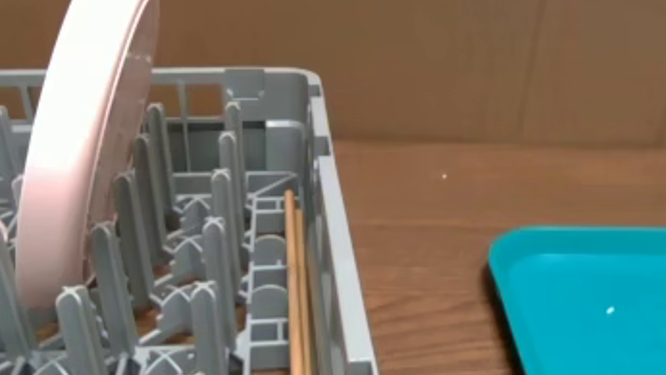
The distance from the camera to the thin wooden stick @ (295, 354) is 31cm.
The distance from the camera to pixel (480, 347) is 36cm.
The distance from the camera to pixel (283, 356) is 33cm.
